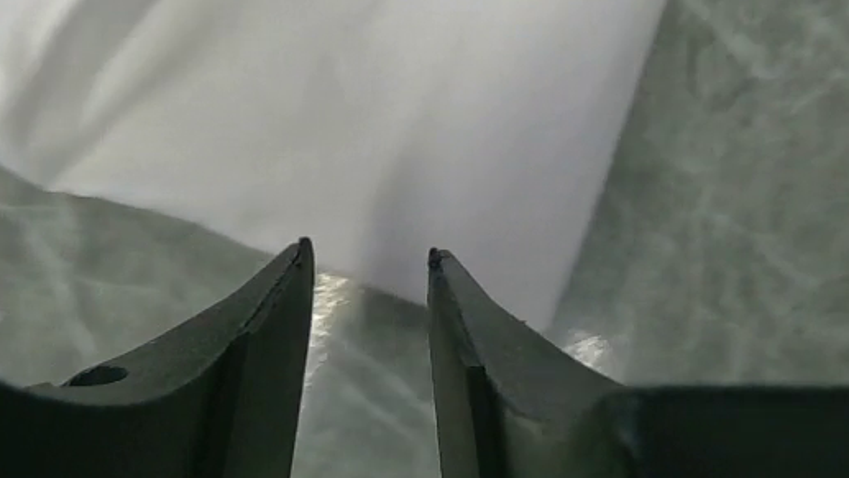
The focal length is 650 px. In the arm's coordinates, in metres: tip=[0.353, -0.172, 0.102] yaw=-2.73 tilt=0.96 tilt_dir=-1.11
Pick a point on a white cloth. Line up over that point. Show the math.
White cloth: pixel (344, 17)
Going straight down, the gripper lands at: (398, 253)
Gap right in the picture ≈ -0.021 m
Gap up in the picture ≈ 0.090 m
Picture right, in the arm's axes = (cos(yaw), sin(yaw)) = (cos(-2.73), sin(-2.73)) = (-0.916, -0.400)
Picture up, in the arm's axes = (-sin(yaw), cos(yaw)) = (0.400, -0.916)
Move = gap right × picture right + gap up × picture up = -0.021 × (-0.916, -0.400) + 0.090 × (0.400, -0.916) = (0.055, -0.074) m
Target = tip + move = (0.353, -0.172) + (0.055, -0.074) = (0.408, -0.246) m
Distance to move = √(0.055² + (-0.074)²) = 0.092 m
Lined up before the move (within 0.02 m)? 0.092 ≥ 0.02, so no
